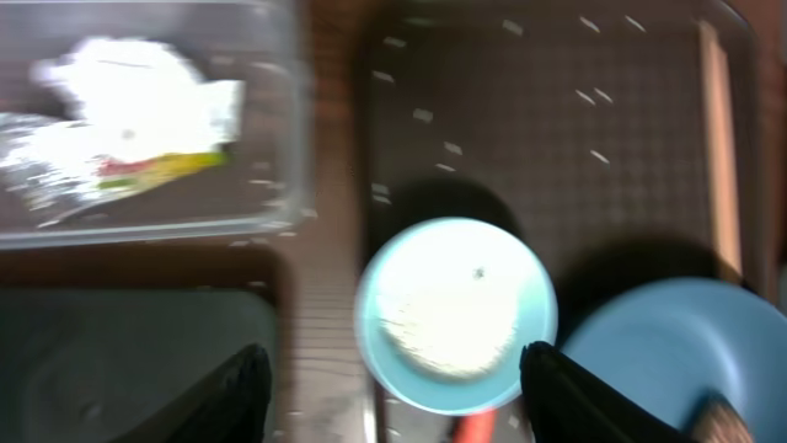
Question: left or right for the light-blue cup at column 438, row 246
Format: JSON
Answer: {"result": "right"}

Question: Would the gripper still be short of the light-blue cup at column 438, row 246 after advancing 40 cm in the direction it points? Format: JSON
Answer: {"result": false}

